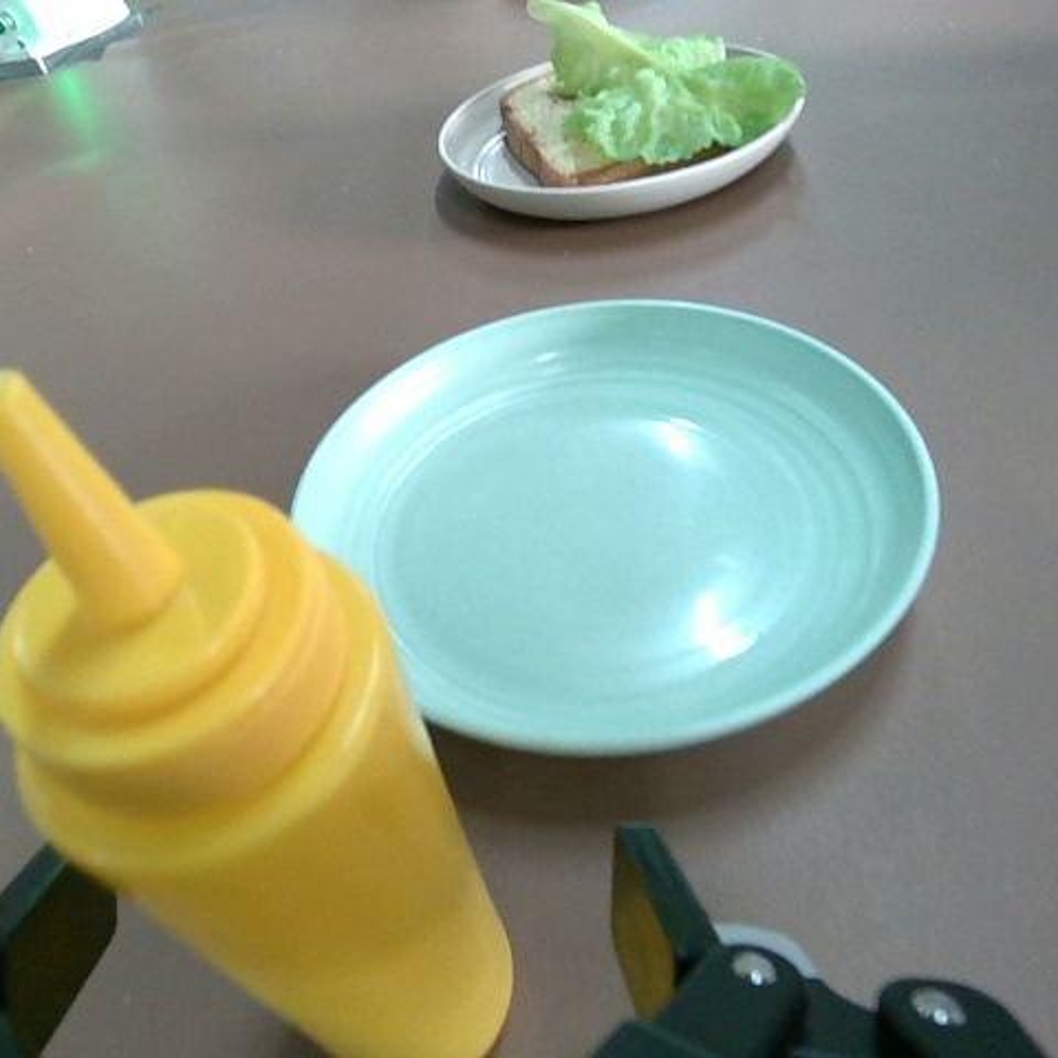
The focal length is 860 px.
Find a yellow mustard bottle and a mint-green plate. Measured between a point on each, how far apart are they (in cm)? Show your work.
Yellow mustard bottle: at (225, 754), depth ≈ 8.3 cm
Mint-green plate: at (631, 523), depth ≈ 28.4 cm
Offset across the image ≈ 9.1 cm
Depth offset = 28.4 − 8.3 = 20.1 cm
Distance = √(offset across the image² + depth offset²) = √(9.1² + 20.1²) = 22.1 cm
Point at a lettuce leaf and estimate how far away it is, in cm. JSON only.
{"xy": [660, 100], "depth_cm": 43.2}
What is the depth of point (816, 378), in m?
0.29
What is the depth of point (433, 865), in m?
0.12
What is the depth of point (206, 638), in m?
0.09
